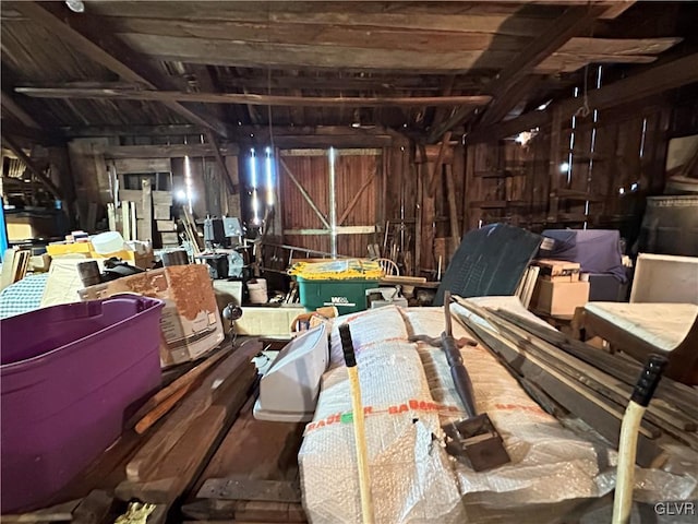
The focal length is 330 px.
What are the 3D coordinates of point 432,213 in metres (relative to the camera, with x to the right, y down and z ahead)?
(1.45, -0.84, 5.71)

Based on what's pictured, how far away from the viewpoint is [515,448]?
850 mm

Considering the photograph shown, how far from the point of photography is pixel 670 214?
4.15 m

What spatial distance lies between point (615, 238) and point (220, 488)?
3.88 metres

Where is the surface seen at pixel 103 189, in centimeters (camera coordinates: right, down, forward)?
(-424, -125, 568)

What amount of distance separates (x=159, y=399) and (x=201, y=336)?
2.08 ft

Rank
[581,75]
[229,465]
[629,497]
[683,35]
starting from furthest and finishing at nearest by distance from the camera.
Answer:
1. [581,75]
2. [683,35]
3. [229,465]
4. [629,497]

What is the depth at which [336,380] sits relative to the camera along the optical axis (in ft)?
3.94

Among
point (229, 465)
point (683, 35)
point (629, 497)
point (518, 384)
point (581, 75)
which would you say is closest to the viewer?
point (629, 497)

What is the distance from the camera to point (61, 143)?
5.60m

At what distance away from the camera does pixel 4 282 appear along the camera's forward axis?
10.9 ft

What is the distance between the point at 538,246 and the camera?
2529 mm

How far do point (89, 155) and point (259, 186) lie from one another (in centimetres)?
292

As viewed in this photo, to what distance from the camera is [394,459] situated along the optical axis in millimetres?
815

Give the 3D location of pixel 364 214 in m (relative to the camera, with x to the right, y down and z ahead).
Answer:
(0.28, -0.84, 5.84)

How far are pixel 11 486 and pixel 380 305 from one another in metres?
2.68

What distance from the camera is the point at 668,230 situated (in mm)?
4160

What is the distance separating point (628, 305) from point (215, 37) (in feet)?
11.6

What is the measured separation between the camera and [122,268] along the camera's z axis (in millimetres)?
2010

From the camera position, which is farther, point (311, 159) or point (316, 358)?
point (311, 159)

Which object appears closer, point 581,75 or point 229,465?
point 229,465

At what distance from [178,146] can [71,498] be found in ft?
19.1

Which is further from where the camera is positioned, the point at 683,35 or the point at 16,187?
the point at 16,187
